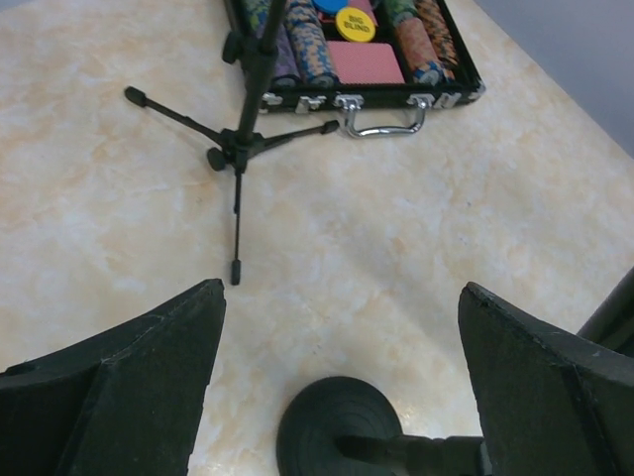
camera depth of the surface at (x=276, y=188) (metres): 0.433
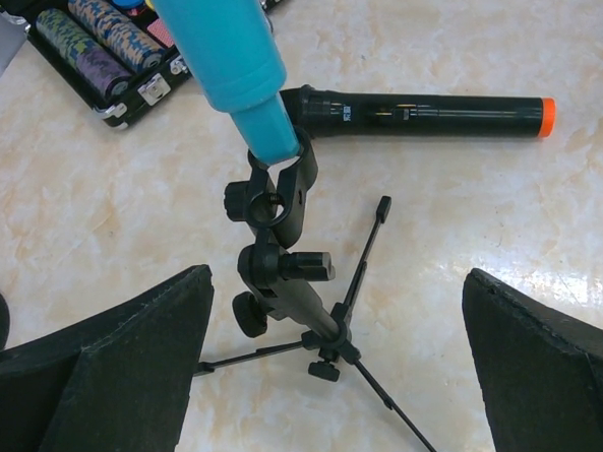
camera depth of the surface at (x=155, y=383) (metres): 0.109
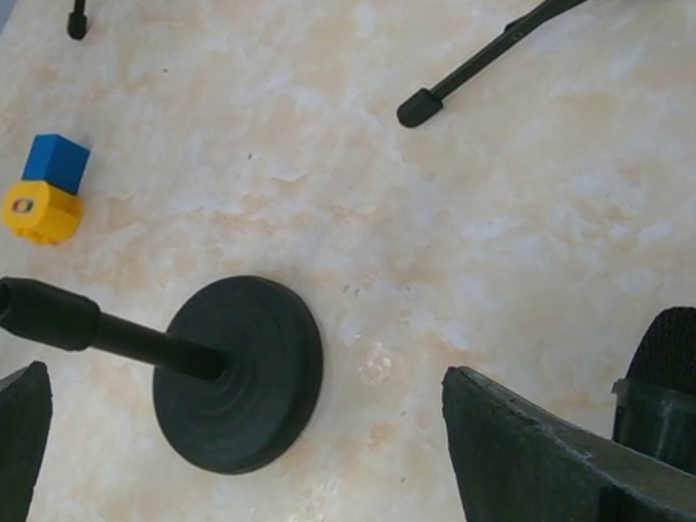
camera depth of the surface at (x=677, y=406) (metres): 0.219
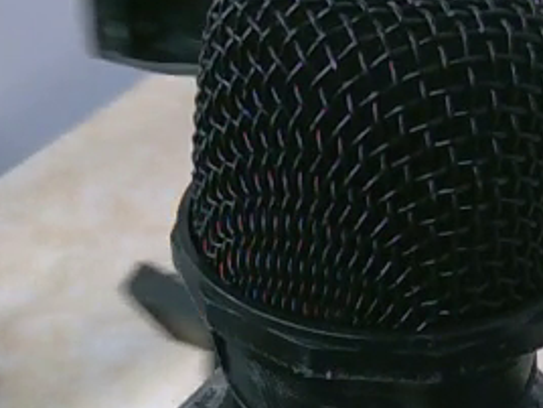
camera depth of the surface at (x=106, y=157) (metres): 0.725
